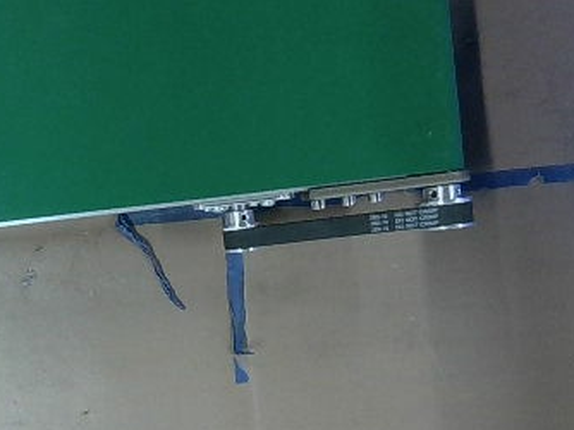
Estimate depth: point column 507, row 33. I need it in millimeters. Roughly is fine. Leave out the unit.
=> 479
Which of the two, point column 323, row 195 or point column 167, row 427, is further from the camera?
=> point column 167, row 427
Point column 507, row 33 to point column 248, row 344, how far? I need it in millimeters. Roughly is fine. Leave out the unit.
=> 230
